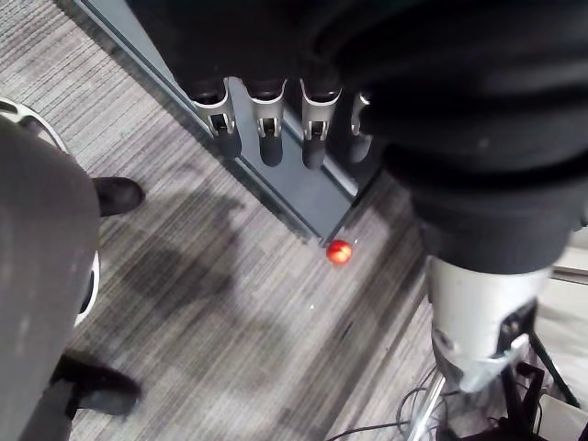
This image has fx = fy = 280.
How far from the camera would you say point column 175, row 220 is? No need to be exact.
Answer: 57 centimeters.
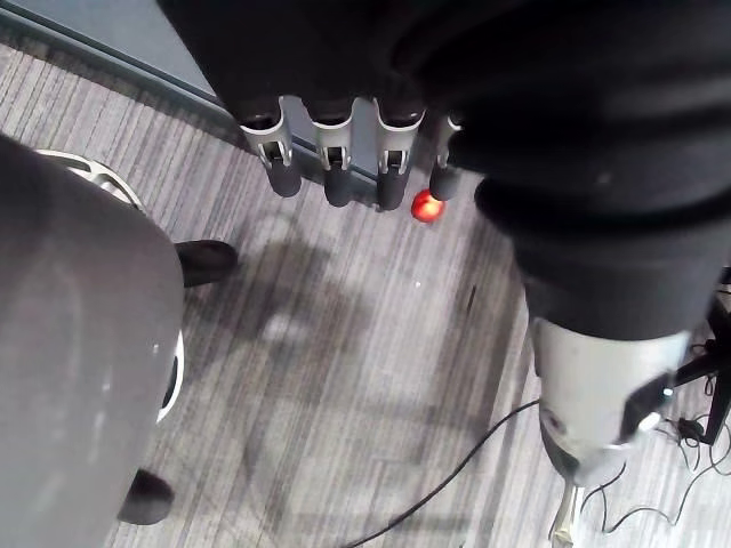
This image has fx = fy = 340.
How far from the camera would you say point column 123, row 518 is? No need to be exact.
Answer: 54 centimeters.
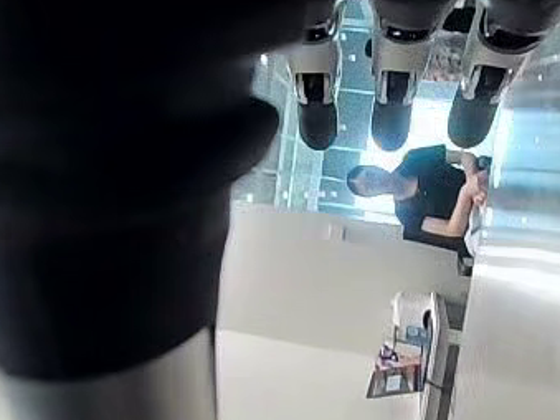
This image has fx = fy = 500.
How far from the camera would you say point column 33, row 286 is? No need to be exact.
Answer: 6 centimeters.
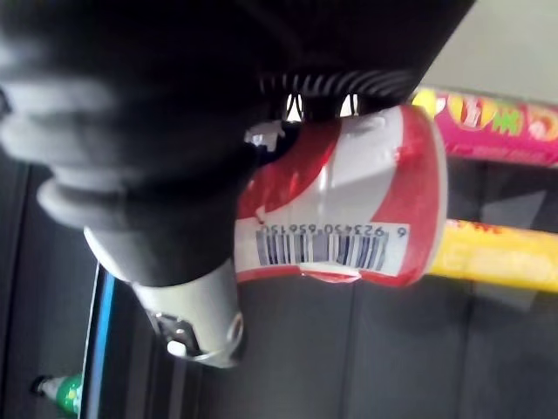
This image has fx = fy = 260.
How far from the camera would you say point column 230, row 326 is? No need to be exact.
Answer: 9 centimeters.
